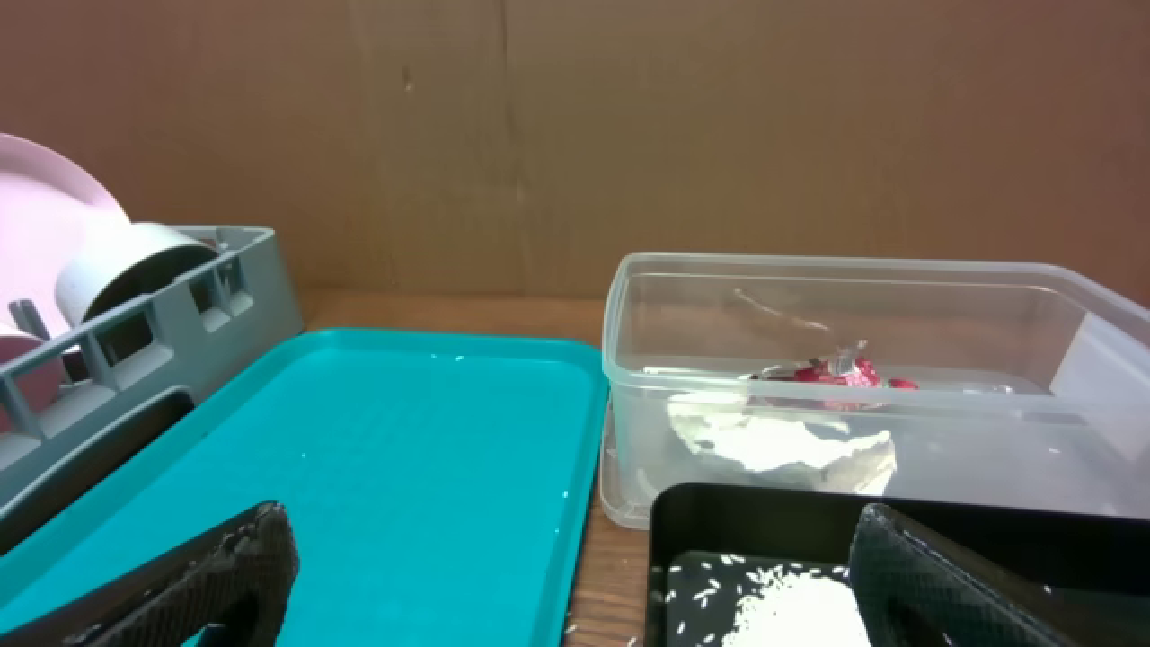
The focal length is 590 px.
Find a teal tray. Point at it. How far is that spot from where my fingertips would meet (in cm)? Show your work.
Where the fingertips would meet: pixel (568, 535), depth ~ 9.5 cm
Teal tray: pixel (396, 469), depth ~ 38.6 cm
Ahead = object depth - fingertip depth = 38.6 - 9.5 = 29.1 cm
Right of the fingertips ~ -11.5 cm
Down from the fingertips ~ 6.4 cm
Distance = sqrt(ahead**2 + right**2 + down**2) = sqrt(29.1**2 + (-11.5)**2 + 6.4**2) = 31.9 cm
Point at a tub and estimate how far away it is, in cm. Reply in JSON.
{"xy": [843, 286], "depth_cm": 43.6}
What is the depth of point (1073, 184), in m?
0.513
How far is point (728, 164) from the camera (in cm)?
55.1
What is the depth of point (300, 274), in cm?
67.2
